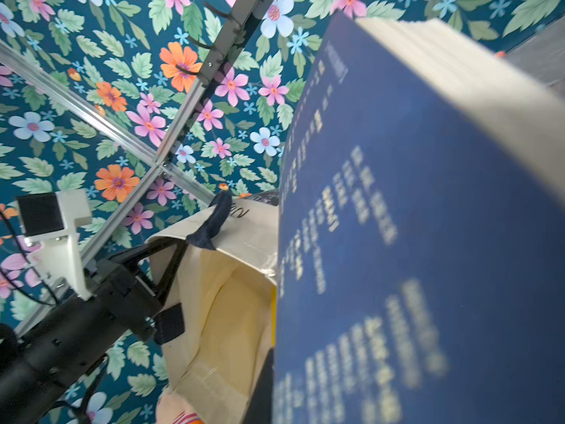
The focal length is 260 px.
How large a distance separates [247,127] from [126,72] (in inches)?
12.90

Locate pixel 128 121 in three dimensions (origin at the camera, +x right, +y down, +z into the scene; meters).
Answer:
(-0.461, -0.255, 0.782)

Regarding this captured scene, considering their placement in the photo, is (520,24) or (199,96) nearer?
(520,24)

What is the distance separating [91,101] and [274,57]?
580 millimetres

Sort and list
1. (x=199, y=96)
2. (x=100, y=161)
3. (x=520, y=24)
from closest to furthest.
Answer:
(x=520, y=24), (x=199, y=96), (x=100, y=161)

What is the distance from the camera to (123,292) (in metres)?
0.236

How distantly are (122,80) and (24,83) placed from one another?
276 mm

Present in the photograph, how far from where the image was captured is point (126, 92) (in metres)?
0.709

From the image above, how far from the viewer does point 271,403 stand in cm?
6.8

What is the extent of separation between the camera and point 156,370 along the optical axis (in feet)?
2.328

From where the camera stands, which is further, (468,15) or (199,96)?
(199,96)

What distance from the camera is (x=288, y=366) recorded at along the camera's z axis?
0.199ft

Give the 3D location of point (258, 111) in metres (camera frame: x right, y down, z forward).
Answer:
(-0.060, -0.241, 0.669)

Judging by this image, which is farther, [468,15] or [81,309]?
[468,15]

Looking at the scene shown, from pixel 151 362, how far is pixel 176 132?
0.602 meters

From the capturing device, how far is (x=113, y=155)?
0.796 metres

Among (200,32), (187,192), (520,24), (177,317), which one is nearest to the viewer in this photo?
(177,317)

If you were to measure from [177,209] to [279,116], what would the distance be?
1.531 ft

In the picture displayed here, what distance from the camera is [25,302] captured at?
2.156ft

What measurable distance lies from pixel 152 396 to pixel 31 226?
0.677 metres

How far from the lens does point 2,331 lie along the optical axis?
209 millimetres

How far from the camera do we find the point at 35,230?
20.8cm

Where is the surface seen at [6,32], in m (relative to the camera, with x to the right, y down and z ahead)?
(-0.691, -0.418, 0.658)
